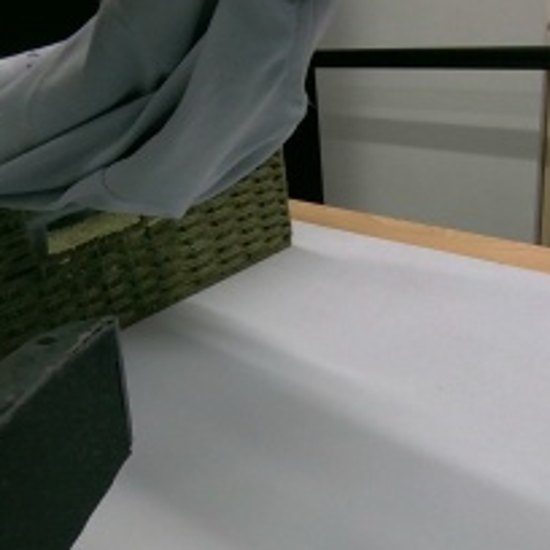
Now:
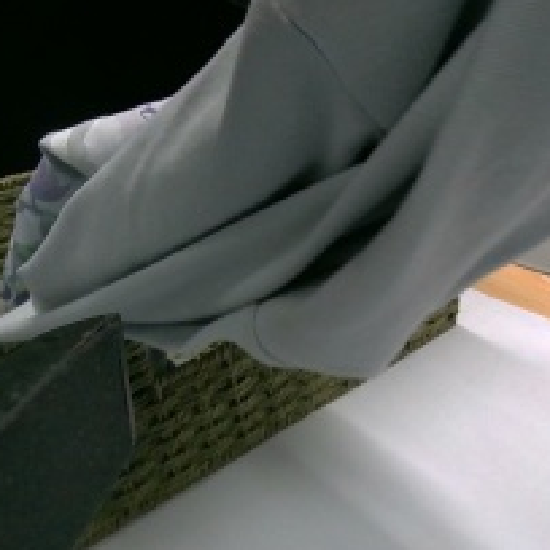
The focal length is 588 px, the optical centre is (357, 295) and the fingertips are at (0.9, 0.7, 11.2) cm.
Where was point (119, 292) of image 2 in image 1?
[19, 164]
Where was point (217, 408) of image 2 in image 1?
[91, 290]
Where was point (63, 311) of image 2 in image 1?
out of view
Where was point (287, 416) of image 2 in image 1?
[151, 303]
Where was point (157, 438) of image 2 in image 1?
[45, 308]
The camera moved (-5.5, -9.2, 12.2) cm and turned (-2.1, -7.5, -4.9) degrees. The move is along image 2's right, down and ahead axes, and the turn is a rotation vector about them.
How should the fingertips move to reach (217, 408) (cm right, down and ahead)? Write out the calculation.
In image 1: (91, 290)
Lens distortion: small
Without the rotation = (91, 290) rotated by (2.1, 7.5, 4.9) degrees = (181, 251)
Disparity in y = 251 - 408 = -157 px
Pixels from centre = 251 - 295 = -44 px
Depth = (focal length * move down - pixels from centre * move ahead) / disparity = (588 * (-9.2) - (-44) * 12.2) / (-157) = (-5409.6 - (-536.8)) / (-157) = -4872.8 / (-157) = 31.0 cm
Right of the camera = (x - centre x) * depth / focal length = (217 - 357) * 31.0 / 588 = -7.4 cm
Down from the camera = (y - centre y) * depth / focal length = (408 - 295) * 31.0 / 588 = 6.0 cm
Offset = (right, down, depth) - fingertips = (-7.4, 6.0, 31.0) - (0.9, 0.7, 11.2) = (-8.3, 5.3, 19.8) cm
If I closed now, would that point be between the fingertips? no
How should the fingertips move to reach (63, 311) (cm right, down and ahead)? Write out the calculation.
In image 1: out of view, so can't triangulate
Depth ~ 19.1 cm
Right of the camera = (x - centre x) * depth / focal length = (63 - 357) * 19.1 / 588 = -9.6 cm
Down from the camera = (y - centre y) * depth / focal length = (311 - 295) * 19.1 / 588 = 0.5 cm
Offset = (right, down, depth) - fingertips = (-9.6, 0.5, 19.1) - (0.9, 0.7, 11.2) = (-10.5, -0.2, 7.9) cm
If I closed now, would that point be between the fingertips? no
